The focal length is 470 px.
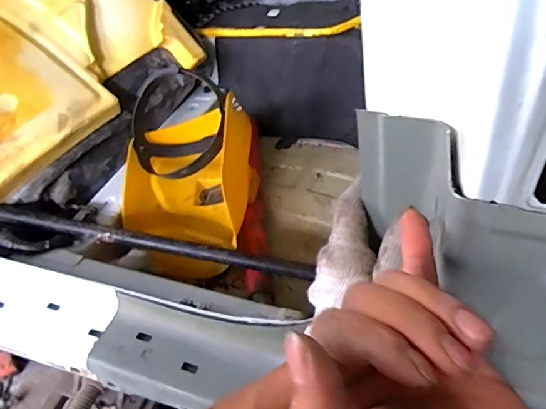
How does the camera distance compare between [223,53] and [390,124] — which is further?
[223,53]

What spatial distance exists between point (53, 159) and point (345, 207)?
644 millimetres

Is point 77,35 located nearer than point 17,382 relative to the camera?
Yes

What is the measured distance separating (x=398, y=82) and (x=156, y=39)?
772 mm

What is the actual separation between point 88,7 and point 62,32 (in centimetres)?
8.2

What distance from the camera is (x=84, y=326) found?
631 millimetres

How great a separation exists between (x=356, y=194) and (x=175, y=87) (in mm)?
727

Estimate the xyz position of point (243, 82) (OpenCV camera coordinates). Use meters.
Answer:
(-0.067, -0.286, 1.083)

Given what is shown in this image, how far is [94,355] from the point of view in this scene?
0.578 m

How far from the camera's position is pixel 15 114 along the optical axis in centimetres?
80.2

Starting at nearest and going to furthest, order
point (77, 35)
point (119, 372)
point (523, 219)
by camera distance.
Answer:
point (523, 219) → point (119, 372) → point (77, 35)

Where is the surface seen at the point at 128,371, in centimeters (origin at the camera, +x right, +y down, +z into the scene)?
(-17.4, 20.0, 57.5)

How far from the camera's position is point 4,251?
70.3 centimetres

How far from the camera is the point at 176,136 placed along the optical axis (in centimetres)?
91.5

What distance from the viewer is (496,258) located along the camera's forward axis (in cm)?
25.7

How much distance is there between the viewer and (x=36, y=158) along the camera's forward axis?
800 mm

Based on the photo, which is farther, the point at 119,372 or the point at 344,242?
the point at 119,372

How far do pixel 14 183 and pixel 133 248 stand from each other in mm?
244

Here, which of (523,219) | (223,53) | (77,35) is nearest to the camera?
(523,219)

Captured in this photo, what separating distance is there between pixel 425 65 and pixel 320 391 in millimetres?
207

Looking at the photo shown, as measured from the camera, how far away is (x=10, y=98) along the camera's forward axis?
32.05 inches

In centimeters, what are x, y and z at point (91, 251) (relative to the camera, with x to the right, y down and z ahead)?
(-28.7, 7.2, 75.3)

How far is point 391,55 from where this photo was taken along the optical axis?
28.8 cm
